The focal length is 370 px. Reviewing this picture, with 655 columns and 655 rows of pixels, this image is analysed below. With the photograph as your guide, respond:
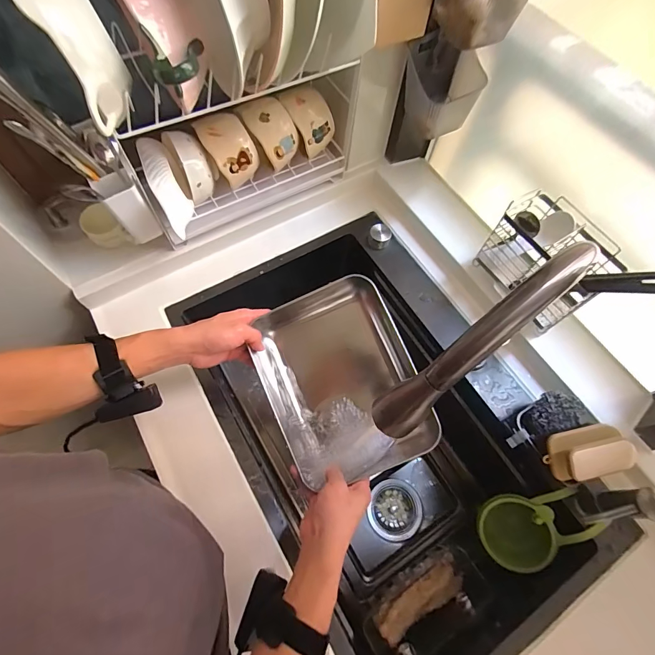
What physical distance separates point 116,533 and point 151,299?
1.459 feet

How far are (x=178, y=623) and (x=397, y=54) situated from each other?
741 millimetres

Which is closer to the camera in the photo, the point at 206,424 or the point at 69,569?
the point at 69,569

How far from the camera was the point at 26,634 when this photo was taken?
189 mm

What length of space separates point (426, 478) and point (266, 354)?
45.2cm

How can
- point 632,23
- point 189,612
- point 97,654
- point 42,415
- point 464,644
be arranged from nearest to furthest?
1. point 97,654
2. point 189,612
3. point 42,415
4. point 464,644
5. point 632,23

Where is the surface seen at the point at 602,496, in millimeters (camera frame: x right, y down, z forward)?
(383, 235, 515)

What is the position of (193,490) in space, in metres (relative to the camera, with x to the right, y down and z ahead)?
(-0.206, 0.250, 0.569)

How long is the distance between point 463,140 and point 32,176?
2.550 feet

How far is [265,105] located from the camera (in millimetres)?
576

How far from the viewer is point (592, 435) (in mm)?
490

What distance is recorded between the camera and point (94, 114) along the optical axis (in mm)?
370

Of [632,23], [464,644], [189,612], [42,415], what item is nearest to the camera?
[189,612]

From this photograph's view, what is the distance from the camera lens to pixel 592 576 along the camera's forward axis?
49.7 cm

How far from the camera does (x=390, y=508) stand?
74.7 cm

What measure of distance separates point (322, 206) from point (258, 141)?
0.176 m

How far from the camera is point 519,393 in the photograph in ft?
1.977

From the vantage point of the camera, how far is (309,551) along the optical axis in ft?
1.305

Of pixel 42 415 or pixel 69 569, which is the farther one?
pixel 42 415

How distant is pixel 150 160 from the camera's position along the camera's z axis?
0.543 m

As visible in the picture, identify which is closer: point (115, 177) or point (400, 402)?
point (400, 402)

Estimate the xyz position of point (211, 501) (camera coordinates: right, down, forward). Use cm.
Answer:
(-17.8, 26.5, 56.5)

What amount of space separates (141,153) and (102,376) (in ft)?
1.119
